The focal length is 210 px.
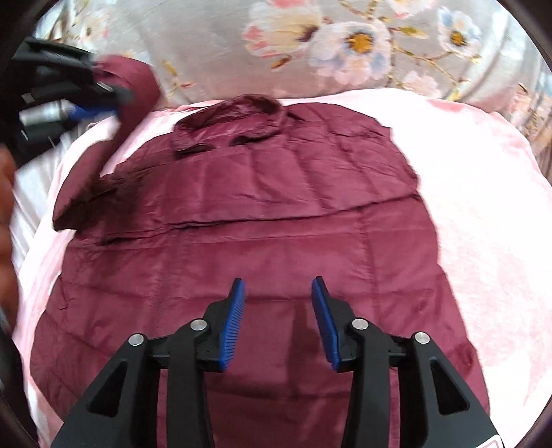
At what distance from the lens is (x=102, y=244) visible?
0.717ft

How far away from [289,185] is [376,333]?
0.190m

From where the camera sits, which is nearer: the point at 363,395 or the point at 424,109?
the point at 363,395

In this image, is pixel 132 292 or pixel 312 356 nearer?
pixel 312 356

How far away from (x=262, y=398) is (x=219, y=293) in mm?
85

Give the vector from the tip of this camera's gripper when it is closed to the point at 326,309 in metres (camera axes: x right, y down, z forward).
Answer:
(0.021, -0.003, -0.042)

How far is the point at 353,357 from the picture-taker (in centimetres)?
6.2

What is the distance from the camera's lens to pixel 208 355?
0.063m

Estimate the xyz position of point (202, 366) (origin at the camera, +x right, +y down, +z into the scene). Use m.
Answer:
(-0.026, 0.047, 0.061)

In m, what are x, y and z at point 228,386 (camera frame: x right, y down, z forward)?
(-0.031, 0.100, 0.110)

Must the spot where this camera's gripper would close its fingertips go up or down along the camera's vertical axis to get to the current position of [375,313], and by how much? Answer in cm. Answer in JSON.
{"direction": "down", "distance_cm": 2.2}

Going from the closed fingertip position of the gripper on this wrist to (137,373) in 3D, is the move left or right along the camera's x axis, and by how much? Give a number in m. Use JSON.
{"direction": "left", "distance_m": 0.046}

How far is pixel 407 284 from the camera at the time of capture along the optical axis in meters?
0.142

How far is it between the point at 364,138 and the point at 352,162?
61 mm

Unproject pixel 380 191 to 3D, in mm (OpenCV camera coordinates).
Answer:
(110, -44, 205)

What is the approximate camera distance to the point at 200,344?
6.7 centimetres

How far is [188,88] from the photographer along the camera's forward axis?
46.1 centimetres

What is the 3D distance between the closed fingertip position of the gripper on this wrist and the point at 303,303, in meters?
0.029

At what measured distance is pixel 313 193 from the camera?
222 mm

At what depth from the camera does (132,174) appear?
12.52 inches

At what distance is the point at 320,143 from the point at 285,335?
9.70 inches

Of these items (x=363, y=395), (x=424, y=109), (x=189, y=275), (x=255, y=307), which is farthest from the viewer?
(x=424, y=109)

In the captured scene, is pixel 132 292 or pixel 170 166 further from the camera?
pixel 170 166

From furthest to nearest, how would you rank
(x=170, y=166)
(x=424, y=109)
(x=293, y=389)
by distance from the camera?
1. (x=424, y=109)
2. (x=170, y=166)
3. (x=293, y=389)

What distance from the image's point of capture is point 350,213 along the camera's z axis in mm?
200

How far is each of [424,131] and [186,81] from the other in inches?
23.33

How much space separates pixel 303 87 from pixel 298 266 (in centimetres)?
49.5
